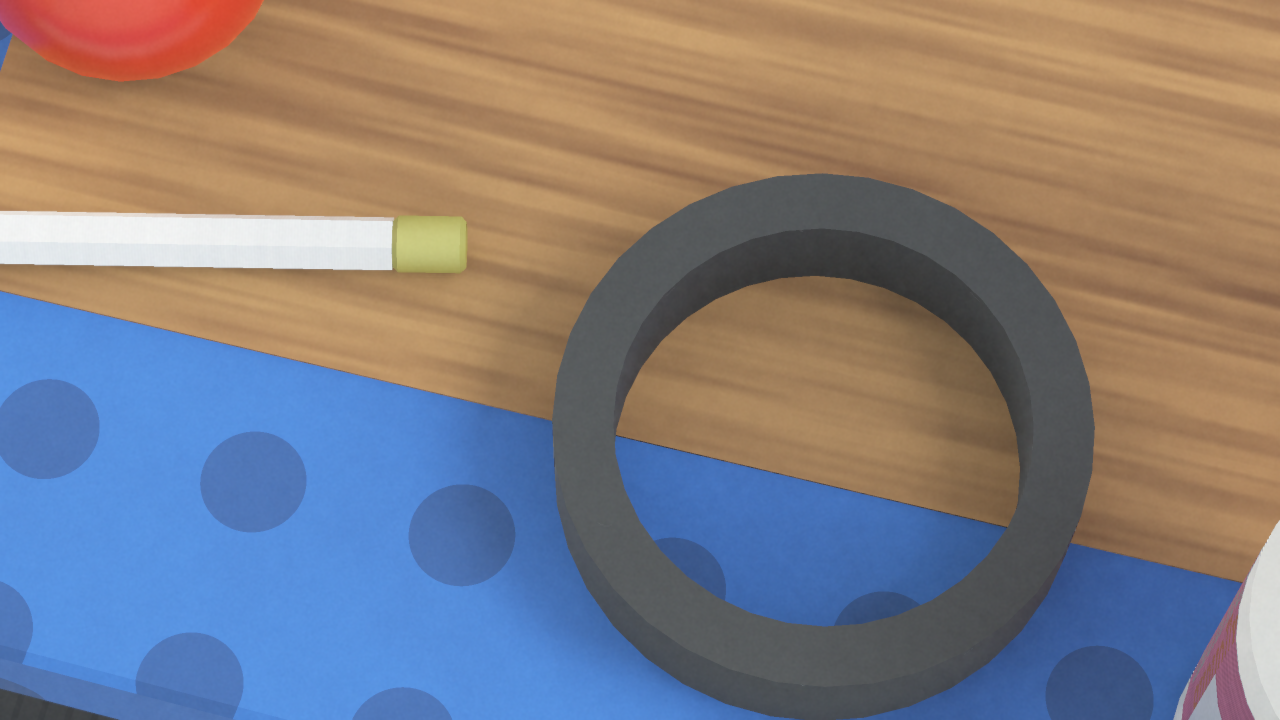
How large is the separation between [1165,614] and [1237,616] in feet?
0.26

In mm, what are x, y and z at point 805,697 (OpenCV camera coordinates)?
(29, 60, 660)

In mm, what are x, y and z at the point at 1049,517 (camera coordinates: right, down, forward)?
(73, 28, 663)

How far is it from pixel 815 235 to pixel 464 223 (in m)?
0.07

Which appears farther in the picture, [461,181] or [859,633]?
[461,181]

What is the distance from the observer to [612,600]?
66.6cm

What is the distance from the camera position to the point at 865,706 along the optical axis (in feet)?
2.19

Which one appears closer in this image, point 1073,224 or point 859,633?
point 859,633

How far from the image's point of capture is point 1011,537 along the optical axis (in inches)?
26.07

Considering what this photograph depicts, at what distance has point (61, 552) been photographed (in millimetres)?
686

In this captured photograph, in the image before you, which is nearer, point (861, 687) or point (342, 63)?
point (861, 687)

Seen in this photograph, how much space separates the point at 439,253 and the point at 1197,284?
14.4 cm

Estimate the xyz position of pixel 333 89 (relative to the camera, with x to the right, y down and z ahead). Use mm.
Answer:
(-59, -52, 717)

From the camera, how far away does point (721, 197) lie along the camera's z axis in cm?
68.4

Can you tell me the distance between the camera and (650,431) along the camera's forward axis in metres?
0.69

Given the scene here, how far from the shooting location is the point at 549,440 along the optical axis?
27.31 inches

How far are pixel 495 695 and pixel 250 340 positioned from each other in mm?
83

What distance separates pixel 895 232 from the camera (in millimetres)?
682

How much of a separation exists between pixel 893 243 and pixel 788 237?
0.064ft

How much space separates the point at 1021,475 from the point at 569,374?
0.285 feet

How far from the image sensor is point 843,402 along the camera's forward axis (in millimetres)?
696
